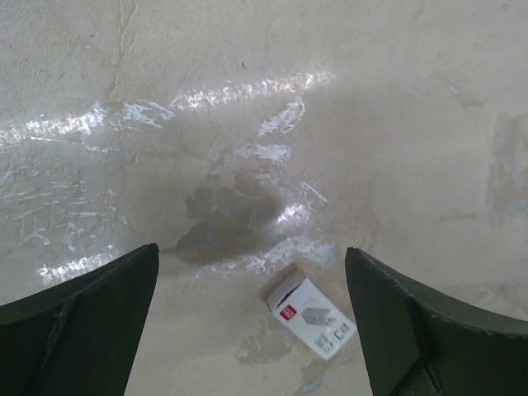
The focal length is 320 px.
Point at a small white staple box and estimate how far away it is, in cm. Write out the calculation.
Location: (298, 304)
Edge pixels: (279, 285), (341, 347)
Span in pixels = √((341 − 279)² + (347 − 285)²) = 88 px
Physical span ≈ 5.8 cm
Depth = focal length × physical span / span in pixels = 320 × 5.8 / 88 = 21.1 cm
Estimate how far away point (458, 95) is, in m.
0.212
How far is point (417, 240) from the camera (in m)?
0.228
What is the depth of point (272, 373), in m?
0.220
